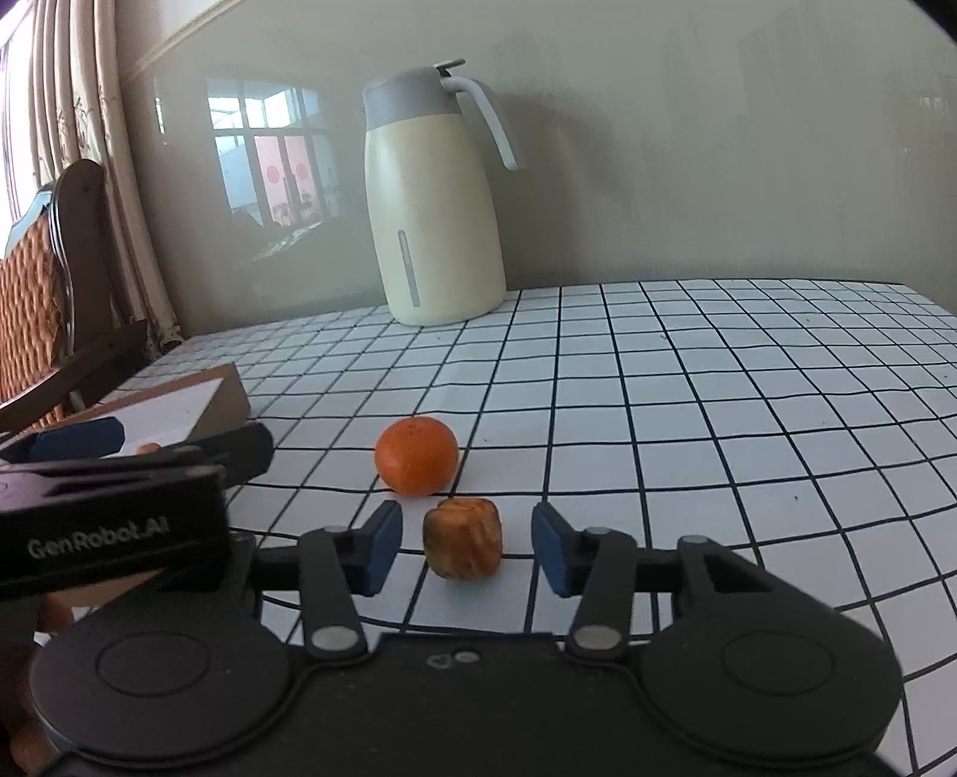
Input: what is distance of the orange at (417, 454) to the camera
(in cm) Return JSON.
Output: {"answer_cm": 21.2}
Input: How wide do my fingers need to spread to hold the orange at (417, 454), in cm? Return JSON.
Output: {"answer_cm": 4.2}
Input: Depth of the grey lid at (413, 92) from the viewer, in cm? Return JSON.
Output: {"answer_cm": 35.2}
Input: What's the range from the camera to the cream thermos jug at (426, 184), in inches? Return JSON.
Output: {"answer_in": 15.4}
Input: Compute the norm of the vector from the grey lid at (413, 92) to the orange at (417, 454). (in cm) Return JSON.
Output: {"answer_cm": 35.4}
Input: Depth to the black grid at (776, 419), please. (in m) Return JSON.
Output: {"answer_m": 0.223}
